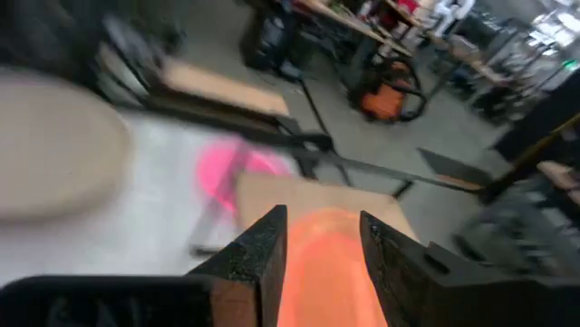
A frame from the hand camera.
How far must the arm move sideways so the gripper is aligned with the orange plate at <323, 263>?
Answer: Right by 1.3 centimeters.
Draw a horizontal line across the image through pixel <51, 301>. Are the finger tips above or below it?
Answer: Above.
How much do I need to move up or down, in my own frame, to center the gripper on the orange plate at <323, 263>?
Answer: Down by 9.2 centimeters.
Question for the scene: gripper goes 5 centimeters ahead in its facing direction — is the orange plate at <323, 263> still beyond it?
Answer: Yep.
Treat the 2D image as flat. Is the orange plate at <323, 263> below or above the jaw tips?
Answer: Below.
